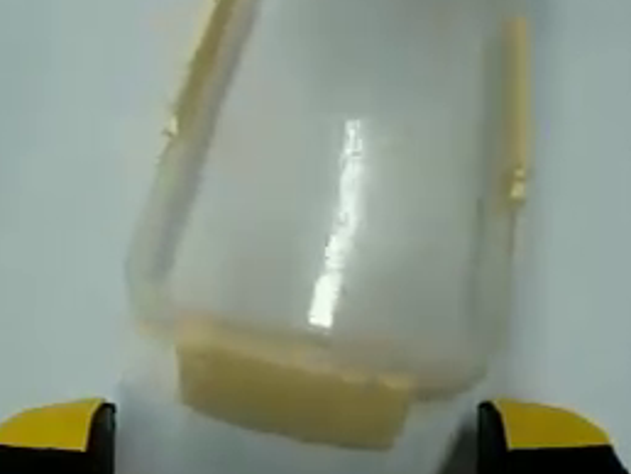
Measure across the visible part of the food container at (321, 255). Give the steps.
Real span ~ 12.2 cm
Opposite edges: (193, 53), (524, 149)
Span in the image = sqrt((524 - 193)**2 + (149 - 53)**2) = 345 px
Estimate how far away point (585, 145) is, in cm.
16.6
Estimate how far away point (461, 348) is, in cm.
13.8
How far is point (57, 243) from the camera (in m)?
0.153
